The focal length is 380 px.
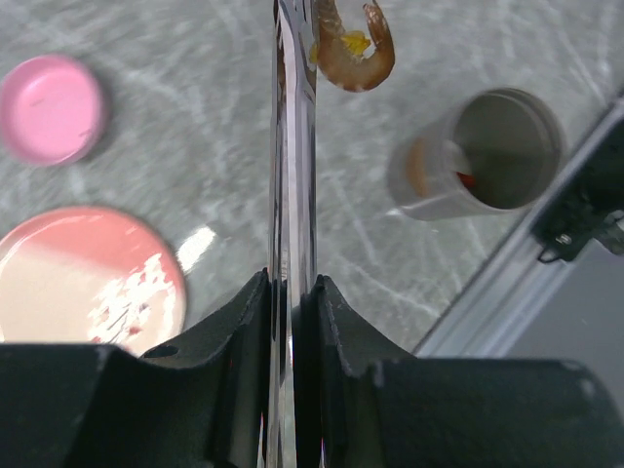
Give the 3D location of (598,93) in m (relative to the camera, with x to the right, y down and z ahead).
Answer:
(0.373, -0.186, 0.490)

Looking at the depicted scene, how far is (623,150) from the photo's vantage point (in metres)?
0.471

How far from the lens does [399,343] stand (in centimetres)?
45.9

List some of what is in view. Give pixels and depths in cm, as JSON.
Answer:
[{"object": "grey tub", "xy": [487, 151], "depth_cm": 41.5}, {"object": "small pink lid", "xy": [52, 107], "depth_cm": 40.4}]

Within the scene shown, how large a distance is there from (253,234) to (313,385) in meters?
0.335

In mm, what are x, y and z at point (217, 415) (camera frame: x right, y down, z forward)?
(-17, 32, 68)

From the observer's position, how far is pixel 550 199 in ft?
1.579

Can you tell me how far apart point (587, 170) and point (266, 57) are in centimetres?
41.7

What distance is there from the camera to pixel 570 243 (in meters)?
0.472

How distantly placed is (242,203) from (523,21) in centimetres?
42.0

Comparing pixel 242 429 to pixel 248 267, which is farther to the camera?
pixel 248 267

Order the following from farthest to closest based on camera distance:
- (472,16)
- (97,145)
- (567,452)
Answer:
(472,16) > (97,145) > (567,452)

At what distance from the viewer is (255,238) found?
1.434 ft

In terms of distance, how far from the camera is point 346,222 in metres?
0.450

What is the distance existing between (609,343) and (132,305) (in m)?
0.590

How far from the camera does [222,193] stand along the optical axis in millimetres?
432

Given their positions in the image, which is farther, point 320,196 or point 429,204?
point 320,196

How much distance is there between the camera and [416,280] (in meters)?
0.461
